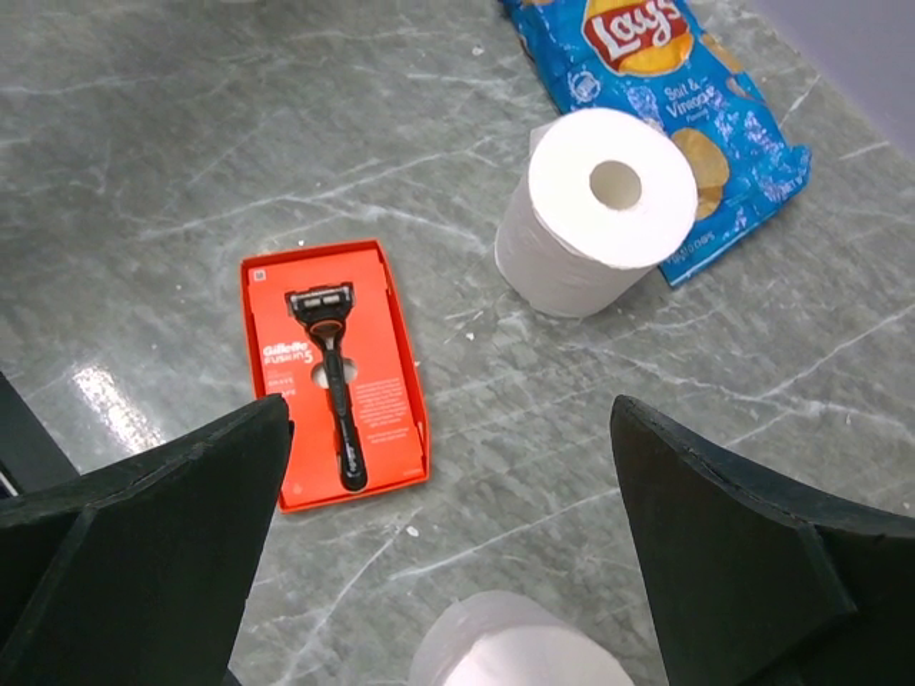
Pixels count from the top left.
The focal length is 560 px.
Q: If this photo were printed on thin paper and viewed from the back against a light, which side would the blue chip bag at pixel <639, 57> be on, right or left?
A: left
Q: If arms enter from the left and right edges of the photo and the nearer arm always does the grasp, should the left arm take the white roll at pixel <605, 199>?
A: no
